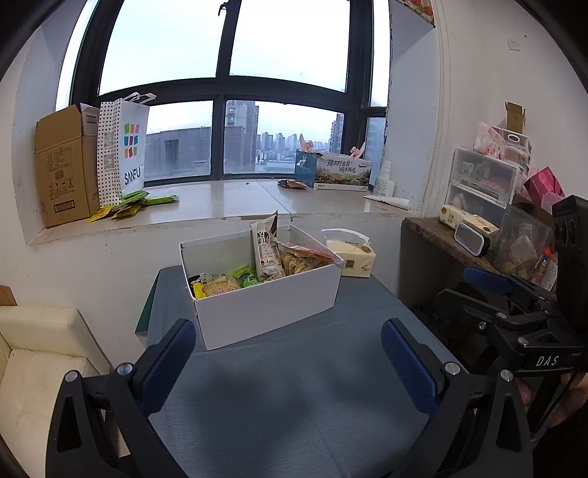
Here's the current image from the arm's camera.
> the depth at the spot at <428, 266>? Use a full sentence.
From the viewpoint of this photo, the spot at <428, 266> is 1.024 m away.
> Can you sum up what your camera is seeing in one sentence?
A room with a large window, where an open white box of packaged snacks sits on a dark blue-grey table, with boxes and bags on the ledge behind and black robotic grippers in the foreground.
> At what distance from the camera does the white cardboard box at pixel <265, 309> appear? Use a full sentence.
Measured from the camera, the white cardboard box at pixel <265, 309> is 0.379 m away.
> What distance separates the yellow packet at pixel <199, 290> from the camera? Use a full sentence.
The yellow packet at pixel <199, 290> appears at a camera distance of 0.408 m.
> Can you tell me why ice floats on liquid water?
Ice floats because it is less dense than liquid water.
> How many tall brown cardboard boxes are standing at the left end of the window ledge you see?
Just one
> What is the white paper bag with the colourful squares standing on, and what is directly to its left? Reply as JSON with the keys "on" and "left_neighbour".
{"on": "window ledge", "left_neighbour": "brown cardboard box"}
